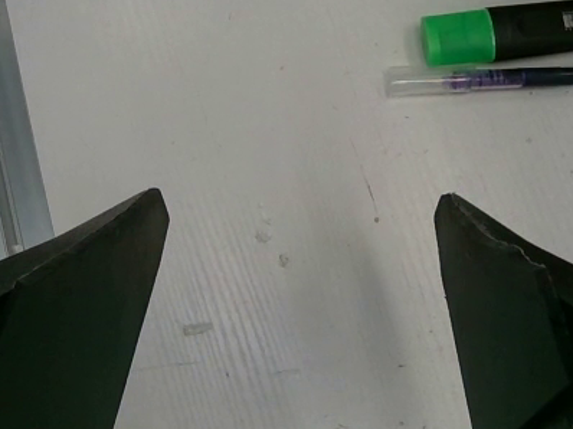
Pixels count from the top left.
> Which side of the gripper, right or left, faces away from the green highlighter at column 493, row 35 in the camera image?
Left
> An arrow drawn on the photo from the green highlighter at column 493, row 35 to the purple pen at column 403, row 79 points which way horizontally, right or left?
Left
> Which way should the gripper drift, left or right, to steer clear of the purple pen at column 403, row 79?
Left
